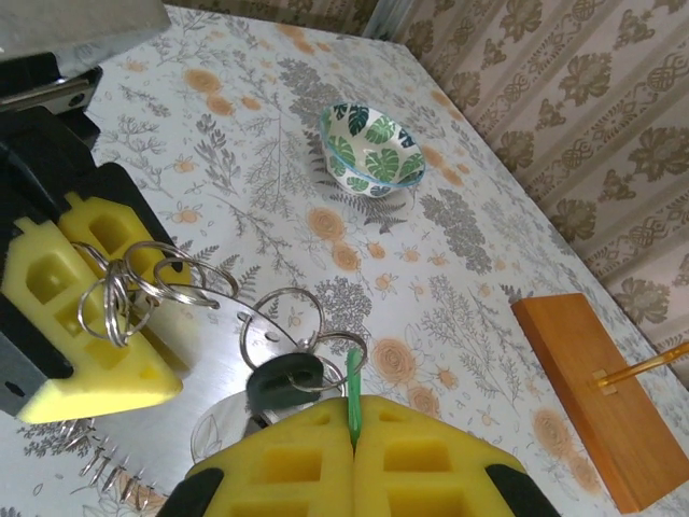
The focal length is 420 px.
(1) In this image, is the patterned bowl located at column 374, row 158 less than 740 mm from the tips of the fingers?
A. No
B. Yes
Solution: B
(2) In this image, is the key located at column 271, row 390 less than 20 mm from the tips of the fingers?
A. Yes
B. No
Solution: B
